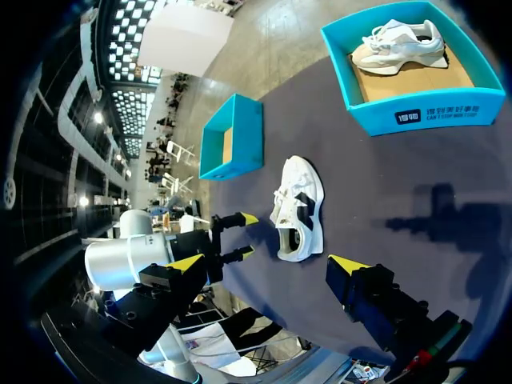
[request] Can you tell me whether the teal box @ (241, 114) or the shoe @ (299, 195) is closer to the camera?
[reply] The shoe.
[request] need width of the shoe @ (299, 195)
[cm]
[reply] 12.2 centimetres.
[request] For the log: distance between the teal box @ (241, 114) and the shoe @ (299, 195)? [cm]
[reply] 39.8 centimetres.
[request] What length does the shoe @ (299, 195) have? [cm]
[reply] 27.7 centimetres.
